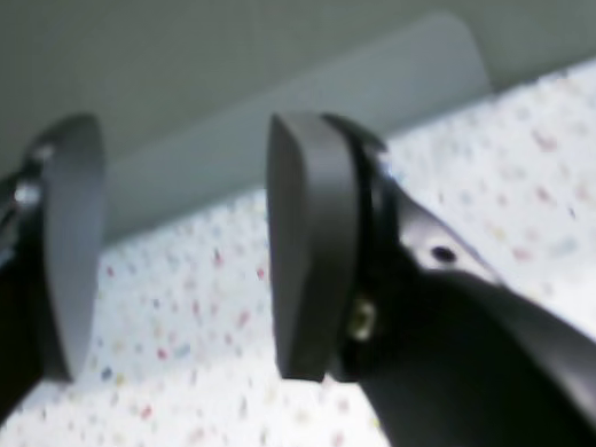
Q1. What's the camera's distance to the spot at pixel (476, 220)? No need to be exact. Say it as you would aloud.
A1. Fifty centimetres.

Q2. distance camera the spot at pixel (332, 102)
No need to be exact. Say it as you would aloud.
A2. Sixty-two centimetres.

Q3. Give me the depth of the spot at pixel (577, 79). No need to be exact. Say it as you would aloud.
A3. Fifty-seven centimetres.

